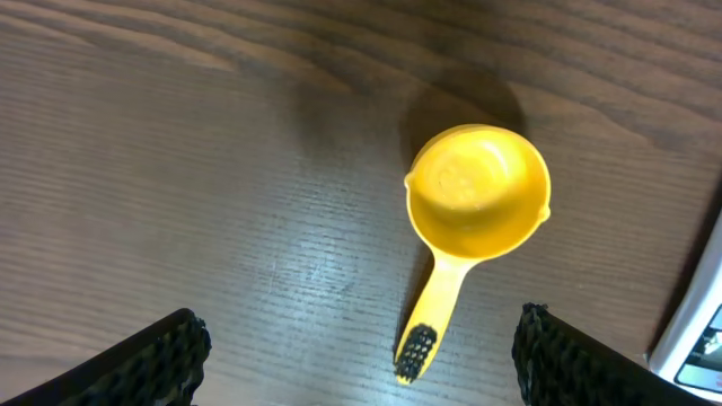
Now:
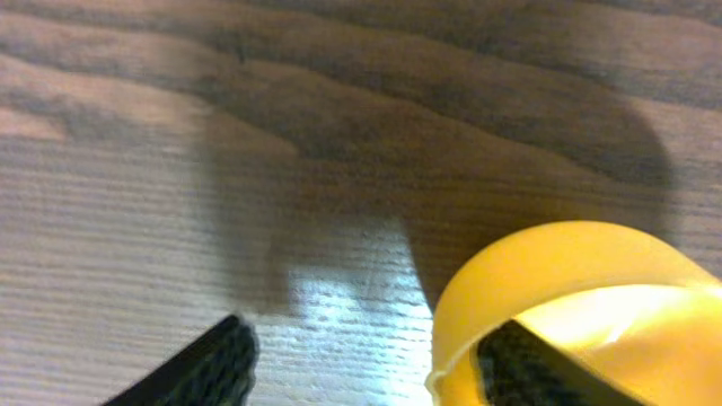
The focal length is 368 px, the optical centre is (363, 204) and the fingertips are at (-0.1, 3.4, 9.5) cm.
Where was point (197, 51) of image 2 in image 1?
[312, 39]
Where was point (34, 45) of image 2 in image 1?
[236, 28]
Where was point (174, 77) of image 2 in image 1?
[299, 49]
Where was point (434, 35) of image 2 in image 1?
[420, 43]
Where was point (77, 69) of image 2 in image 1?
[253, 41]
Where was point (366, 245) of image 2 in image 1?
[378, 141]
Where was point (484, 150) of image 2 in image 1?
[438, 99]
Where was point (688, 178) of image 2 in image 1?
[532, 121]
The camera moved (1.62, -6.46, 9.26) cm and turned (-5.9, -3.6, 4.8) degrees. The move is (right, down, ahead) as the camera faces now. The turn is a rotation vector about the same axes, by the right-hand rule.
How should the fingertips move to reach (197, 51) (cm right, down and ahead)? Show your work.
Match in image 1: (312, 39)
Lens distortion: small
Corrected for the turn = (312, 39) rotated by (5.9, 3.6, -4.8) degrees = (317, -3)
Parallax in x = 317 - 197 = 120 px
Pixels from centre = 317 - 363 = -46 px
Depth = (focal length * move right - pixels from centre * move ahead) / parallax = (368 * 1.62 - (-46) * 9.26) / 120 = (596.16 - (-425.96)) / 120 = 1022.12 / 120 = 8.5 cm
Right of the camera = (x - centre x) * depth / focal length = (197 - 363) * 8.5 / 368 = -3.8 cm
Down from the camera = (y - centre y) * depth / focal length = (51 - 204) * 8.5 / 368 = -3.5 cm
Offset = (right, down, depth) - fingertips = (-3.8, -3.5, 8.5) - (-0.1, 3.4, 9.5) = (-3.7, -6.9, -1.0) cm
Would the fingertips close on that exact spot? no
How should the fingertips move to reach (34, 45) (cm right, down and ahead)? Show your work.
Match in image 1: (236, 28)
Lens distortion: small
Corrected for the turn = (236, 28) rotated by (5.9, 3.6, -4.8) degrees = (239, -6)
Parallax in x = 239 - 34 = 205 px
Pixels from centre = 239 - 363 = -124 px
Depth = (focal length * move right - pixels from centre * move ahead) / parallax = (368 * 1.62 - (-124) * 9.26) / 205 = (596.16 - (-1148.24)) / 205 = 1744.4 / 205 = 8.5 cm
Right of the camera = (x - centre x) * depth / focal length = (34 - 363) * 8.5 / 368 = -7.6 cm
Down from the camera = (y - centre y) * depth / focal length = (45 - 204) * 8.5 / 368 = -3.7 cm
Offset = (right, down, depth) - fingertips = (-7.6, -3.7, 8.5) - (-0.1, 3.4, 9.5) = (-7.5, -7.1, -1.0) cm
Would the fingertips close on that exact spot? no
